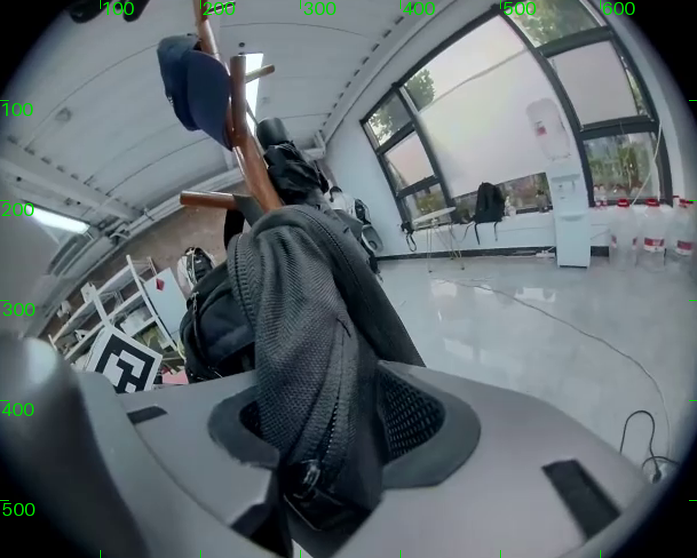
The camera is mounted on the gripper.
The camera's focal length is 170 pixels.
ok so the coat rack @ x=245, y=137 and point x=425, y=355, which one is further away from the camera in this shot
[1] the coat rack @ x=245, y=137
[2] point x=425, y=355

[2] point x=425, y=355

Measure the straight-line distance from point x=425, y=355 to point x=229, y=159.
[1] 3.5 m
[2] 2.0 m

[1] 3.5 m

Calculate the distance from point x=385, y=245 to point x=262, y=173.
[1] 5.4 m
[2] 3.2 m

[2] 3.2 m

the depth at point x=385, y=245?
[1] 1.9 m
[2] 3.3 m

[2] 3.3 m

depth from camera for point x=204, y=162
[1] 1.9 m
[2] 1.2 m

[1] 1.9 m

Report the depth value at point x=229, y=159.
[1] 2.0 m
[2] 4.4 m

[1] 2.0 m

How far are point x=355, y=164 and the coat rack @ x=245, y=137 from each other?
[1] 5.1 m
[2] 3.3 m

[2] 3.3 m

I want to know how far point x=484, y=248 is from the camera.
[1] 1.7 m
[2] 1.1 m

[1] 1.7 m

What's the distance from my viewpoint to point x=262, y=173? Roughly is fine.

0.2 m

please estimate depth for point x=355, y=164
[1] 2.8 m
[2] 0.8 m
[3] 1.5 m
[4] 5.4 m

[1] 2.8 m

